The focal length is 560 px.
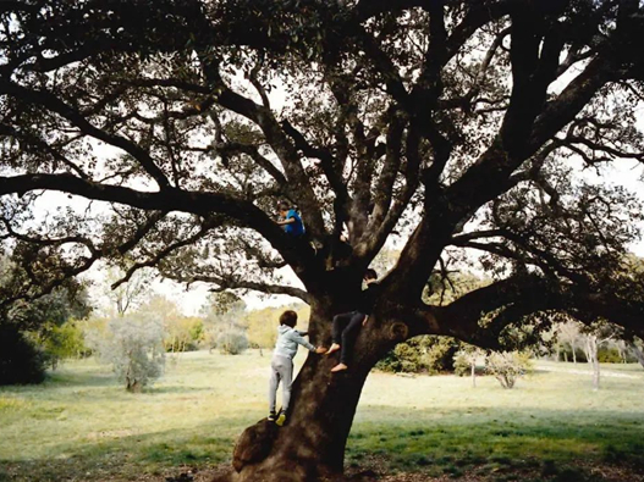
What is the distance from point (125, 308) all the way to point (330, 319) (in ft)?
82.3

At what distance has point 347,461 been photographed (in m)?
10.8

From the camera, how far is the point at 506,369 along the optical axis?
25718 millimetres

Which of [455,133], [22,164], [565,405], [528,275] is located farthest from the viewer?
[565,405]

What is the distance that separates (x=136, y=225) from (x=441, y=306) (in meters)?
6.48

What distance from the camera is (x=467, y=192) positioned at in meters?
7.97

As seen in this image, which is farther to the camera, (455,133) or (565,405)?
(565,405)

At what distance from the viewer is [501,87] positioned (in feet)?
38.0

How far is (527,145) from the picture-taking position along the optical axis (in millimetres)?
7976

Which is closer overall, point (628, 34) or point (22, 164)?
point (628, 34)

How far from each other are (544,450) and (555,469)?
1948mm

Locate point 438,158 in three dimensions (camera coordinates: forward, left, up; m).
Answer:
(7.06, -1.47, 1.05)

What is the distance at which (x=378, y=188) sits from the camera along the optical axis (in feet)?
29.2

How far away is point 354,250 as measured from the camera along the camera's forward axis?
29.7ft

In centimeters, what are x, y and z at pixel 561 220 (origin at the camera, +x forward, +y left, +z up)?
(1110, -478, 41)

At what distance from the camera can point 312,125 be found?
33.5ft

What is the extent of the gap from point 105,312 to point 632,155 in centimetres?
3254

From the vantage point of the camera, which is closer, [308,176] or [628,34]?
[628,34]

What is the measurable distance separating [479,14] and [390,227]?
131 inches

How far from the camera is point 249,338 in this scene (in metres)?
49.3

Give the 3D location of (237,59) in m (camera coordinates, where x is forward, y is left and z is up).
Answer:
(5.49, 0.83, 1.79)

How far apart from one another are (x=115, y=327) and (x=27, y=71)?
18.4 meters

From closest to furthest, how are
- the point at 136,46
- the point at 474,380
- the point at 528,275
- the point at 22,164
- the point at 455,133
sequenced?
the point at 136,46
the point at 455,133
the point at 528,275
the point at 22,164
the point at 474,380
